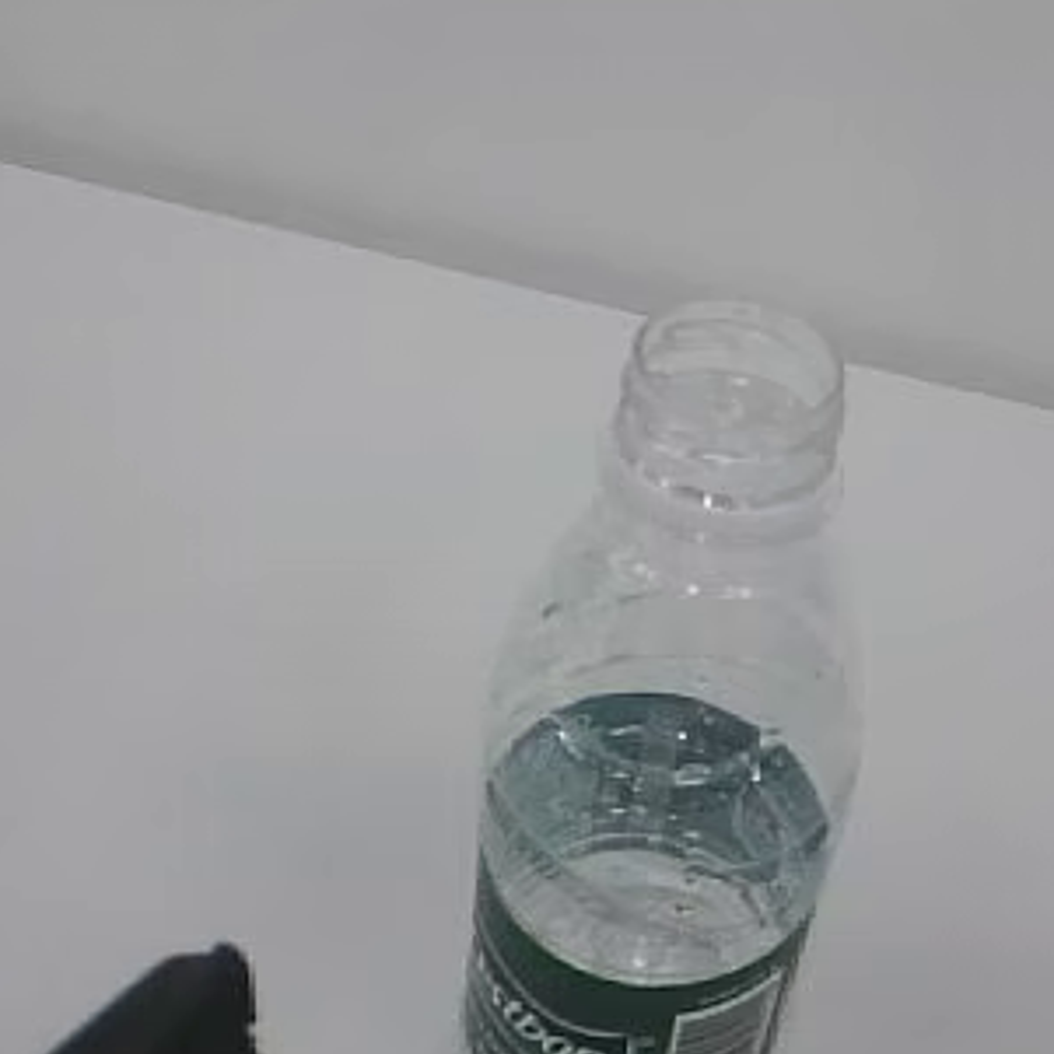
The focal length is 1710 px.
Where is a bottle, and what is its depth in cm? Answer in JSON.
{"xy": [677, 684], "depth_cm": 24.8}
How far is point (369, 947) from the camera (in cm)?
36.5
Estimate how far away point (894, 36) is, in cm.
50.4
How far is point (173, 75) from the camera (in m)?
0.564
